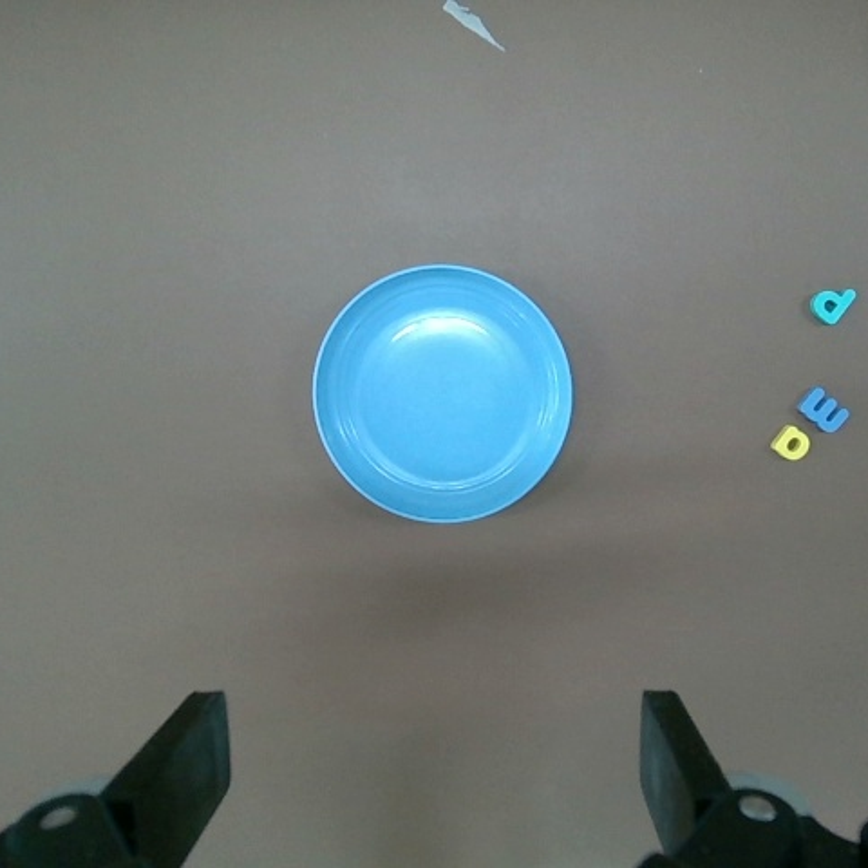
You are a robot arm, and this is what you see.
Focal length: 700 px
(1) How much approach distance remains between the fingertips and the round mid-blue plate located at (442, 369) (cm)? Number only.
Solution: 39.4
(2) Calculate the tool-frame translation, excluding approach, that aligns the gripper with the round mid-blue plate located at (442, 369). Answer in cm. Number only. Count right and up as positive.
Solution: (-2.1, 8.4)
